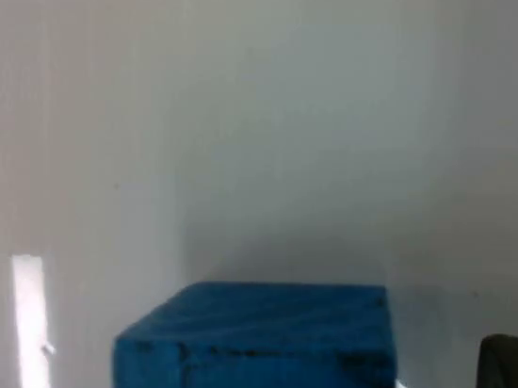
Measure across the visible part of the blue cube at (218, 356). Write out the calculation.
Real span: about 5.2 cm
Edge pixels: (113, 356), (394, 356)
Span in pixels = 394 - 113 = 281 px
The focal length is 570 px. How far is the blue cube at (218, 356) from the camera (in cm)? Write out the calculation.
Distance from the camera = focal length * real span / span in pixels = 570 * 5.2 / 281 = 10.5 cm
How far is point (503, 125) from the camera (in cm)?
14.3
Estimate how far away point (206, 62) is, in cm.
15.3
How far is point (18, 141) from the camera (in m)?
0.164
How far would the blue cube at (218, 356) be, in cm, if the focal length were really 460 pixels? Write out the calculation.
Distance from the camera = focal length * real span / span in pixels = 460 * 5.2 / 281 = 8.5 cm
